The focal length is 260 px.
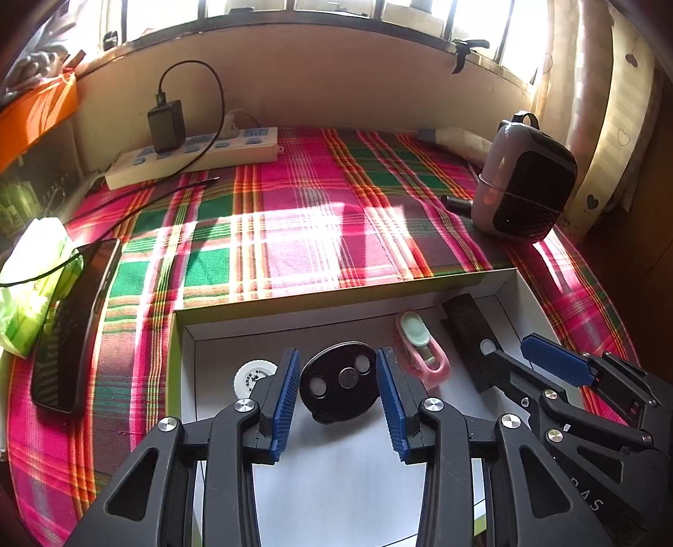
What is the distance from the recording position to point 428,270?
212mm

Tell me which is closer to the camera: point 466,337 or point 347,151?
point 466,337

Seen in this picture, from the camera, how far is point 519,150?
180 mm

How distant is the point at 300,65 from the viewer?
31.9 cm

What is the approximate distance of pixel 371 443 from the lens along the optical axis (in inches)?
4.77

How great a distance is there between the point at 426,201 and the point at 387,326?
0.182 m

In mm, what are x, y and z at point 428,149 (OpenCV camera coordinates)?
(163, -223, 413)

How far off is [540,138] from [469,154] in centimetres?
23.0

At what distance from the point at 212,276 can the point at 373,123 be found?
0.401 m

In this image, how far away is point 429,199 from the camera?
0.958ft

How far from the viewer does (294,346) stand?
15.4 centimetres

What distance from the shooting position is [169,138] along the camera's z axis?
0.262 meters

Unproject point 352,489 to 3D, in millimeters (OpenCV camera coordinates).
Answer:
(8, 112, 103)

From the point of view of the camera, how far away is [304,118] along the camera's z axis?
1.291 ft

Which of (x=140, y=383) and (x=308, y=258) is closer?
(x=140, y=383)

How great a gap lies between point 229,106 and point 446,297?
417mm
